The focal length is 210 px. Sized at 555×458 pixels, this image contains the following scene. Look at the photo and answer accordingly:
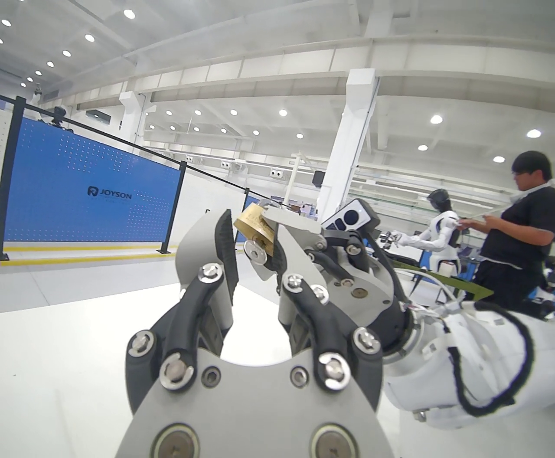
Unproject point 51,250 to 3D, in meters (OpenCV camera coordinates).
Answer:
(-1.799, 0.163, 1.661)

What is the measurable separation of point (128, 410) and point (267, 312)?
15.79 inches

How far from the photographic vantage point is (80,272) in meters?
1.551

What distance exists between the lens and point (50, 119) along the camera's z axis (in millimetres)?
1522

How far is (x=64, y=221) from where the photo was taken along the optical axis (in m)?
1.681

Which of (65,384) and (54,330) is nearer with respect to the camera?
(65,384)

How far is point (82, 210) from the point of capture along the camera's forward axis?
69.75 inches

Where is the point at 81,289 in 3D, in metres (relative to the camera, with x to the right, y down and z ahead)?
(-1.262, 0.405, 1.380)

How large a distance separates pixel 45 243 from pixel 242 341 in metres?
2.111

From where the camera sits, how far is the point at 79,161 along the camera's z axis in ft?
5.428

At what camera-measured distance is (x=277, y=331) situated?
20.41 inches

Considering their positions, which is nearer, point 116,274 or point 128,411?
point 128,411

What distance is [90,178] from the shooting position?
1.757 m

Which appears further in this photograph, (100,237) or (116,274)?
(100,237)

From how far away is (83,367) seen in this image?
274 mm

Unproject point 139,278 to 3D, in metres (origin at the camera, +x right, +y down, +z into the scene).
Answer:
(-1.073, 0.412, 1.780)

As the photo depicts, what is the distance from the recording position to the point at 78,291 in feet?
4.412

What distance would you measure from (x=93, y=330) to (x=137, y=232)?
2.216 meters

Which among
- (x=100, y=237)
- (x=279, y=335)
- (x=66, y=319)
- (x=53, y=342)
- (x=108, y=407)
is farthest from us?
(x=100, y=237)

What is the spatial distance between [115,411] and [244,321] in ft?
1.046

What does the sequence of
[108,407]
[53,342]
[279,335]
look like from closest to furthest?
[108,407], [53,342], [279,335]

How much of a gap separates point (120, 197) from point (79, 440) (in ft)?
7.438

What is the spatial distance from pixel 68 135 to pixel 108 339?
6.533 ft
